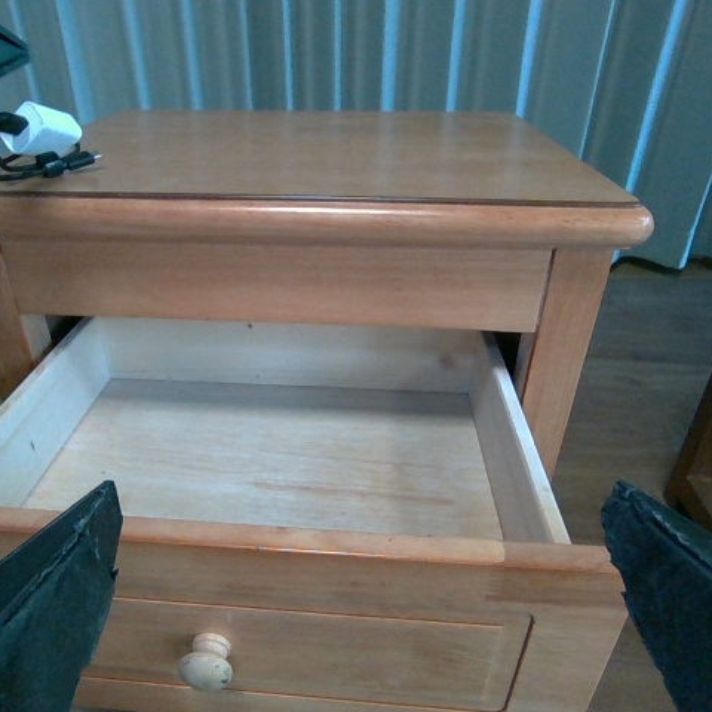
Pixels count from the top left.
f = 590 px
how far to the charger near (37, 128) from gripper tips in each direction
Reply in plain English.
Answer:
It's 19 cm to the left, 1 cm up and 36 cm forward.
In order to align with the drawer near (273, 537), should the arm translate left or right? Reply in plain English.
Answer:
Pretty sure it's left.
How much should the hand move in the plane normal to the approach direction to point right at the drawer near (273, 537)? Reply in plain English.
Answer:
The sideways and vertical offset from the gripper's axis to the drawer near (273, 537) is 2 cm to the left and 12 cm down.
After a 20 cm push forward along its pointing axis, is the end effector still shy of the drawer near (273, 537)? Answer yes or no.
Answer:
No
